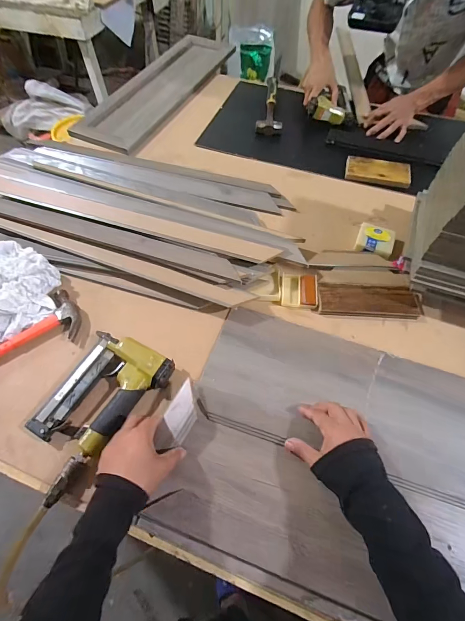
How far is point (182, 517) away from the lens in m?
0.410

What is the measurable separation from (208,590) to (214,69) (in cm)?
168.7

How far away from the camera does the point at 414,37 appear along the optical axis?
834 mm

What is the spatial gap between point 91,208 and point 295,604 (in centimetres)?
72.7

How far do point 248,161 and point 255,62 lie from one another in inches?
55.10

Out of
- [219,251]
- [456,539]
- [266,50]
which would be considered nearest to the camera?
[456,539]

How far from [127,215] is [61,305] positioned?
219 mm

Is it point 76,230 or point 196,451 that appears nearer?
point 196,451

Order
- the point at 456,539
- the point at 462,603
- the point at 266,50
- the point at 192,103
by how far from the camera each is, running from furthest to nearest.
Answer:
the point at 266,50 → the point at 192,103 → the point at 456,539 → the point at 462,603

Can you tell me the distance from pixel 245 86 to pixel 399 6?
49.4 centimetres

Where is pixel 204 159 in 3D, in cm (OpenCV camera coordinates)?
(-7.2, -39.3, 82.4)

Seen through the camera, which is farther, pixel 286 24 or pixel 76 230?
pixel 286 24

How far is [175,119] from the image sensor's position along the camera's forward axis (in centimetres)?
89.7

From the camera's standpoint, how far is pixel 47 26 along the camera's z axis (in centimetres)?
154.6

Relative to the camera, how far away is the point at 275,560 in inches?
15.28

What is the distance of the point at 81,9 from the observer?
147.0 centimetres

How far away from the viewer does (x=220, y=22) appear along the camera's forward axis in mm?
2014

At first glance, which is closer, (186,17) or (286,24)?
(286,24)

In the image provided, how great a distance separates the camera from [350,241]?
68.3cm

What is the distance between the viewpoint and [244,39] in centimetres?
183.3

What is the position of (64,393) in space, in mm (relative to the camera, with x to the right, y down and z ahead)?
(-259, 128, 488)

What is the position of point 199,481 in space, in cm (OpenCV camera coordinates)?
(-4.5, 23.2, 43.1)

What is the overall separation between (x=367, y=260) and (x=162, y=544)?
608 millimetres
